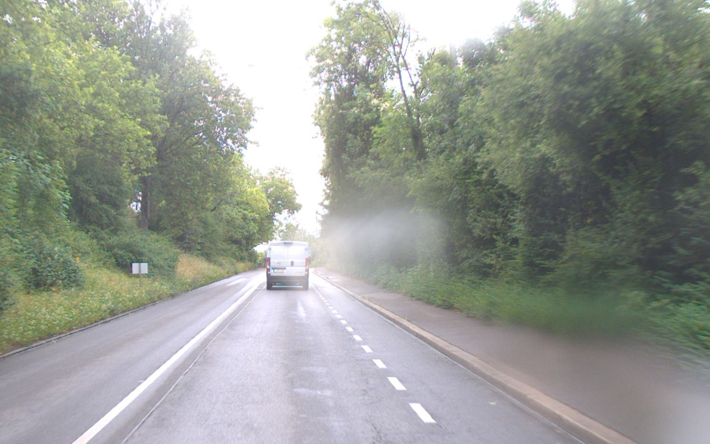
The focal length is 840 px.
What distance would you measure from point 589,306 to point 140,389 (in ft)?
25.5

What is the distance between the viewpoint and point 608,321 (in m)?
11.7

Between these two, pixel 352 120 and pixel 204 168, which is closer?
pixel 352 120

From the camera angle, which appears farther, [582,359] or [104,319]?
[104,319]

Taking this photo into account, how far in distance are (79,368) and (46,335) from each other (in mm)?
5442

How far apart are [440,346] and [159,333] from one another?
21.7ft

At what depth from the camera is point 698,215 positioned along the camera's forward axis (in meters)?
11.0

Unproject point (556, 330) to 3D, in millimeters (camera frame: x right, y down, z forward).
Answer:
(3141, 1612, 13169)

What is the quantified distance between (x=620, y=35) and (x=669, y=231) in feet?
8.19

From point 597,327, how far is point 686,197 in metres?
2.19

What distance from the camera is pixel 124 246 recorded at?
36.3 meters

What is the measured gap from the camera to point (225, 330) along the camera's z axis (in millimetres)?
17736

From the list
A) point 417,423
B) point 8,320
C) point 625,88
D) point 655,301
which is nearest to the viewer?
point 417,423

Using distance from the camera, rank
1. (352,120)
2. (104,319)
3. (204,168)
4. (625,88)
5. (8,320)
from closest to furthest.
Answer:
(625,88) < (8,320) < (104,319) < (352,120) < (204,168)

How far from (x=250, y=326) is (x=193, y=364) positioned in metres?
6.74

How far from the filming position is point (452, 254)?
85.7 feet

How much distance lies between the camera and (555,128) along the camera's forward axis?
40.2ft

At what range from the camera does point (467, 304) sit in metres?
19.3

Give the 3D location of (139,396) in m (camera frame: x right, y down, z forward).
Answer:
(-2.43, 1.87, 9.25)

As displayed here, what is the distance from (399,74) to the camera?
3217cm

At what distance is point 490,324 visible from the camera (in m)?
17.0

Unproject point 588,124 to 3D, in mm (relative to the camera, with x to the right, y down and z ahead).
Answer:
(3476, -1382, 12788)

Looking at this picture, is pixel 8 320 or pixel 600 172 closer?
pixel 600 172
